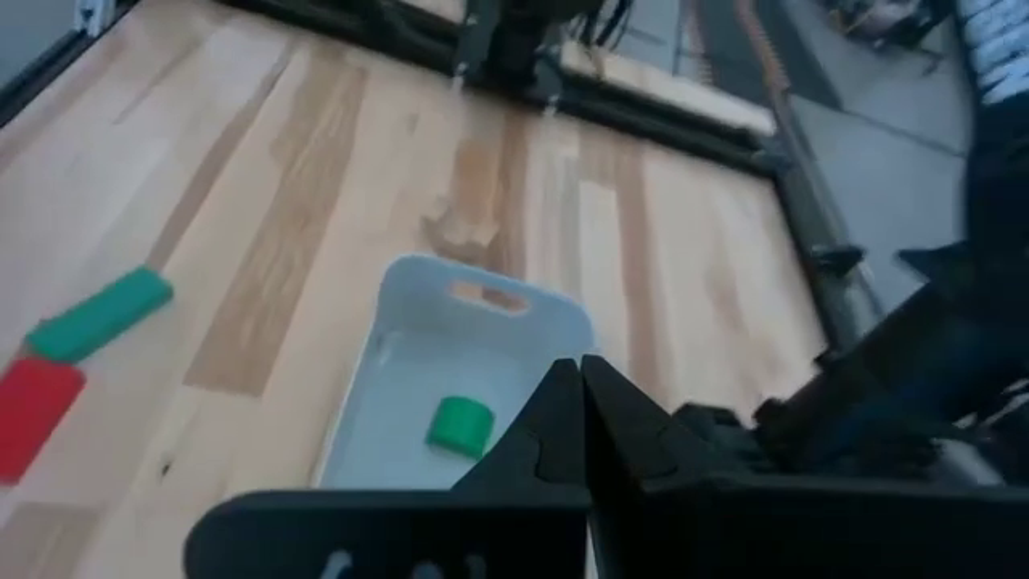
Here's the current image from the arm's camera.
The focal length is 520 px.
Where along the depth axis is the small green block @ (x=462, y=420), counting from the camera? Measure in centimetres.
It's about 33.3 centimetres away.
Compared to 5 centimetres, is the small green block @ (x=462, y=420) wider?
Nope
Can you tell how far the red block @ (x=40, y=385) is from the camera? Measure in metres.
I'd estimate 0.280 metres.
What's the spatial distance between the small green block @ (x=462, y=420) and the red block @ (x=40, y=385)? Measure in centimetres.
My estimate is 23.2 centimetres.
